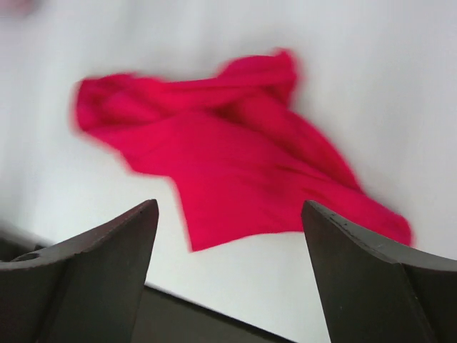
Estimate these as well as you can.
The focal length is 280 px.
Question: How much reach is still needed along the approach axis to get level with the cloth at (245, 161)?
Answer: 16.0 centimetres.

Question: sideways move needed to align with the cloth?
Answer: Right: 1.9 centimetres.

